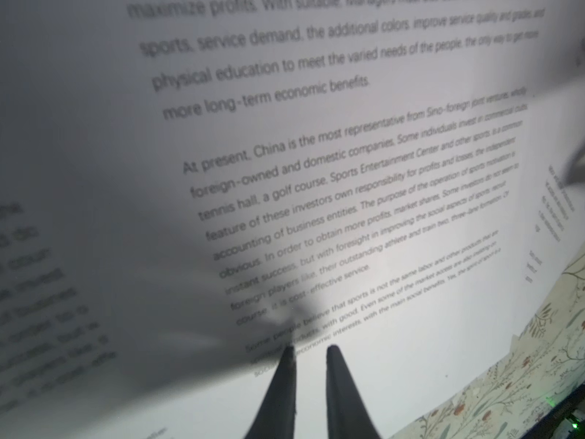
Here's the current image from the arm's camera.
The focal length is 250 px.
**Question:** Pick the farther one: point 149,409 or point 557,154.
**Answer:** Point 557,154

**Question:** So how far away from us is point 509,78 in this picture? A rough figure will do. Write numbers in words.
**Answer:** Eighty-eight millimetres

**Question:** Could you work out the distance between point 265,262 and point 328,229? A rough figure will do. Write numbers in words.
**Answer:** Twenty-four millimetres

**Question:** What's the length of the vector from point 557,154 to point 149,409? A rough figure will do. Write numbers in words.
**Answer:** Two hundred six millimetres

